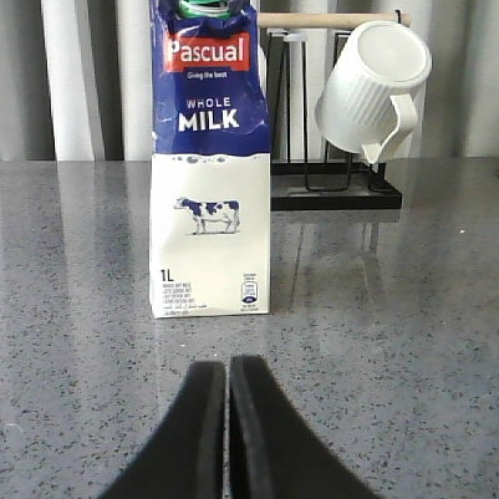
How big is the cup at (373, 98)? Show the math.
Physical span: about 11.8 cm
Opposite edges: (347, 151), (408, 29)
Span in the image = sqrt((408 - 347)^2 + (151 - 29)^2) = 136 px
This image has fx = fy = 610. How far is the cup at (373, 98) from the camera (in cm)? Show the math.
Distance = focal length * physical span / span in the image = 610 * 11.8 / 136 = 52.9 cm
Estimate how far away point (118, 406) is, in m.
0.308
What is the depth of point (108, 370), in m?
0.336
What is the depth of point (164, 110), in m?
0.332
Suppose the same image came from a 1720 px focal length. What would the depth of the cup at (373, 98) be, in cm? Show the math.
Distance = focal length * physical span / span in the image = 1720 * 11.8 / 136 = 149.2 cm
